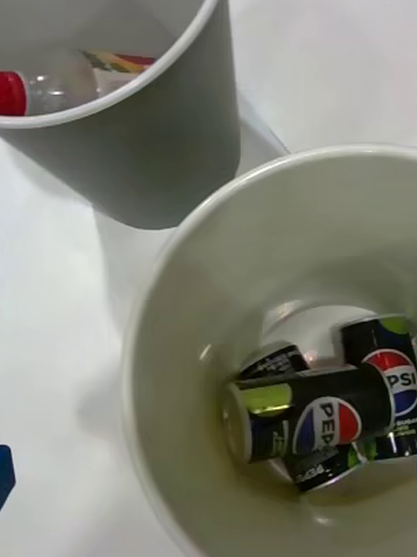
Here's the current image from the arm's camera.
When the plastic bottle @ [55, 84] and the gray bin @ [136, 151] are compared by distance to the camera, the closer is the gray bin.
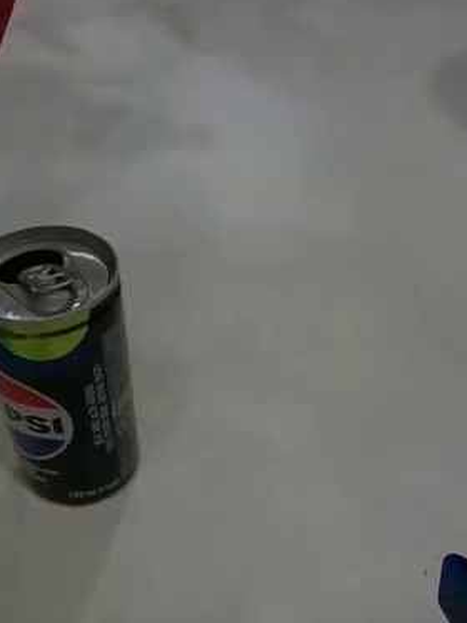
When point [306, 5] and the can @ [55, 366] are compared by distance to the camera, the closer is the can @ [55, 366].
